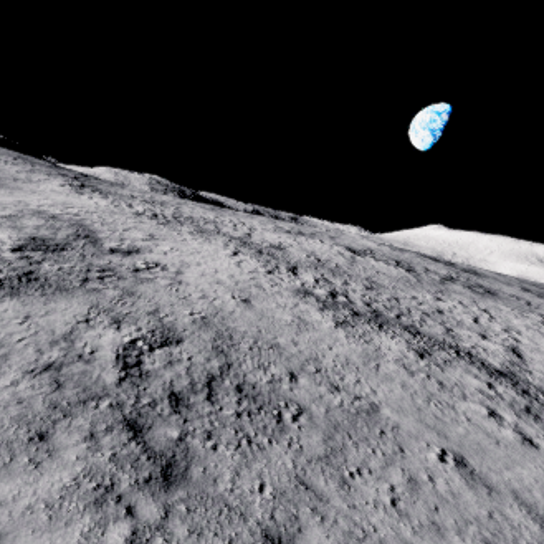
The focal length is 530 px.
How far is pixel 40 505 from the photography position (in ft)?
29.3

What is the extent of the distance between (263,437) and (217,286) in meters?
14.0

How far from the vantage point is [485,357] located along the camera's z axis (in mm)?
26308

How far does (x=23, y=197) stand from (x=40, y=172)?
77.0ft

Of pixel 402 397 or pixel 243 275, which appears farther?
pixel 243 275

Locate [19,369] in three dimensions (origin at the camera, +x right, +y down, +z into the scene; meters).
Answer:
(-6.64, 2.57, 13.01)

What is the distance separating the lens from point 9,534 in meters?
8.12

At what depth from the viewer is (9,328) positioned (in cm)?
1514

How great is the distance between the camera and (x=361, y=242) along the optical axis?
7657 cm

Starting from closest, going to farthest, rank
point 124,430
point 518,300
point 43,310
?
point 124,430 < point 43,310 < point 518,300

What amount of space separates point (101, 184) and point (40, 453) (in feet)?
232

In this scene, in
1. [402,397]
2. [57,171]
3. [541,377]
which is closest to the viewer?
[402,397]

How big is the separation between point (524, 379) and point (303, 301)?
1022 centimetres

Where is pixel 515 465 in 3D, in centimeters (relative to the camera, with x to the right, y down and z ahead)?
(649, 531, 1587)

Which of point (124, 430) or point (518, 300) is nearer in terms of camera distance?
point (124, 430)

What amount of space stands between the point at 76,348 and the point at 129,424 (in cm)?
413

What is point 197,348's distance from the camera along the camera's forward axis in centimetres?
1786

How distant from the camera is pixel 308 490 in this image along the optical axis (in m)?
11.9

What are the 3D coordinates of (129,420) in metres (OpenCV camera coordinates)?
(-3.45, 3.57, 12.33)

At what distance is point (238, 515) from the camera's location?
10.4 metres

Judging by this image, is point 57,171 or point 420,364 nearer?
point 420,364

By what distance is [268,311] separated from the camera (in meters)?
24.6

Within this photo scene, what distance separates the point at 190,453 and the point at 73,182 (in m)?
62.2
